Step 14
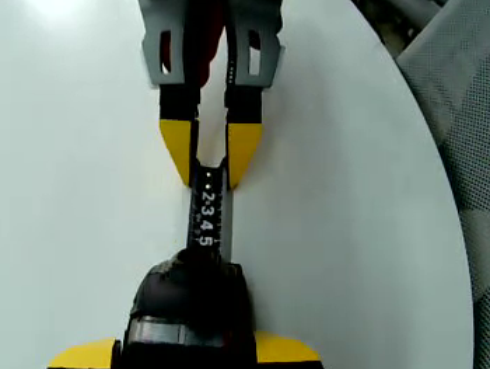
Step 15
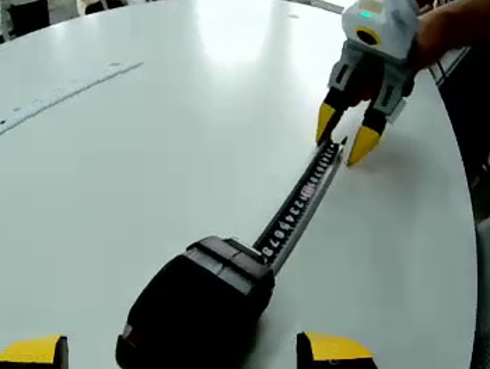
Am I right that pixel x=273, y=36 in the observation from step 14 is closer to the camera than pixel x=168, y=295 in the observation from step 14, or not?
Nope
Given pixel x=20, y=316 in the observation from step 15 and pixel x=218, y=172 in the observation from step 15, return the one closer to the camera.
Pixel x=20, y=316 in the observation from step 15, I think.
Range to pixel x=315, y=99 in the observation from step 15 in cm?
It's 46cm away.
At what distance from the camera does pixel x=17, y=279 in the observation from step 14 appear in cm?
I'd say 16cm.
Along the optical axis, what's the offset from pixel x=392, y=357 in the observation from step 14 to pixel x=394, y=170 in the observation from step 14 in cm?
Estimated 7cm.
